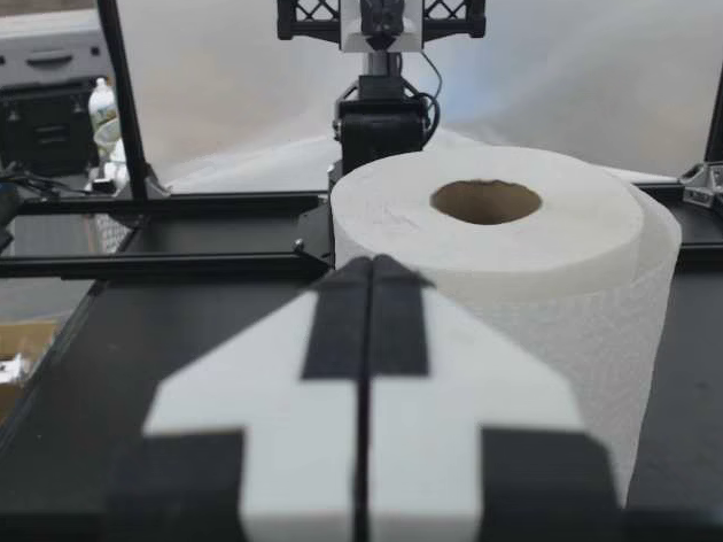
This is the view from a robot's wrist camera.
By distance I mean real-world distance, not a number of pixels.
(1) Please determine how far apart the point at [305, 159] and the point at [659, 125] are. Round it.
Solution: 20 inches
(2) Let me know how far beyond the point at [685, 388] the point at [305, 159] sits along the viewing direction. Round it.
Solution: 18 inches
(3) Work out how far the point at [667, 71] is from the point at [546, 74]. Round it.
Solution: 7 inches
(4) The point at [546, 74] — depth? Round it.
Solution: 42 inches
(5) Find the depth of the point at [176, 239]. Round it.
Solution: 36 inches
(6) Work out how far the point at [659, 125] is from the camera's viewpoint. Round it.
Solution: 42 inches
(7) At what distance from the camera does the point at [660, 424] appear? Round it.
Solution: 23 inches
